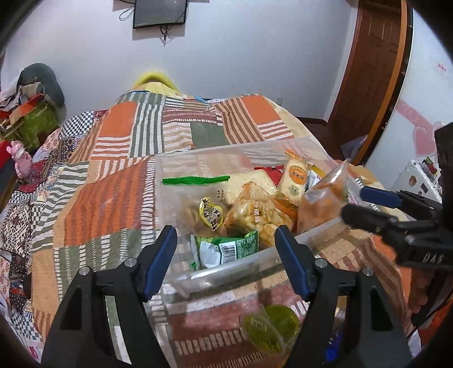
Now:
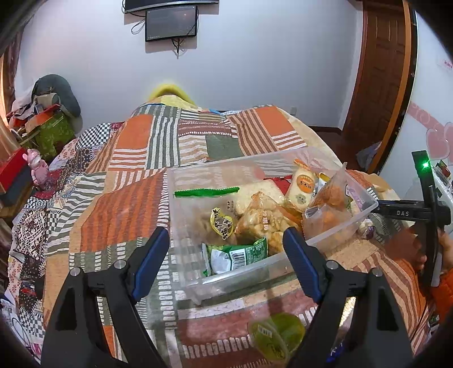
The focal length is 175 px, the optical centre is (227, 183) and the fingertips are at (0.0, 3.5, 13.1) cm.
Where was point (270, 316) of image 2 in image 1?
[264, 309]
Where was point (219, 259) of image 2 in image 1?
[208, 252]
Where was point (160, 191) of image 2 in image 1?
[144, 179]
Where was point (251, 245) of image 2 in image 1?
[242, 237]
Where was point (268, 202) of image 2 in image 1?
[260, 192]
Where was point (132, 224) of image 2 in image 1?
[116, 214]
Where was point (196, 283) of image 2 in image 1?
[185, 278]
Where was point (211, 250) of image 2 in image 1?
[200, 243]
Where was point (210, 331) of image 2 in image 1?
[201, 325]
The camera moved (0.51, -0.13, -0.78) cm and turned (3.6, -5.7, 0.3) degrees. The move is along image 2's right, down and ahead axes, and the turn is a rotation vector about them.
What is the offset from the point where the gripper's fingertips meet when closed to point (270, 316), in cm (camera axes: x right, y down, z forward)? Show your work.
Same point in image 1: (264, 309)
Lens distortion: too large to triangulate
Estimated depth: about 13.9 cm
Right of the camera: about 4.5 cm
Down from the camera: about 14.0 cm
Offset = (right, down, depth) - fingertips = (4.5, 14.0, 13.9) - (0.0, 3.5, 13.1) = (4.5, 10.5, 0.8) cm
Between the fingers? no
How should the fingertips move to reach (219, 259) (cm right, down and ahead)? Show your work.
Same point in image 1: (208, 252)
Lens distortion: small
Without the rotation = (208, 252) rotated by (-3.6, 5.7, -0.3) degrees = (226, 265)
Shift in x = 226 - 219 = 7 px, too small to triangulate
Estimated depth: about 15.5 cm
Right of the camera: about -0.7 cm
Down from the camera: about 7.2 cm
Offset = (right, down, depth) - fingertips = (-0.7, 7.2, 15.5) - (0.0, 3.5, 13.1) = (-0.7, 3.7, 2.4) cm
Between the fingers? no
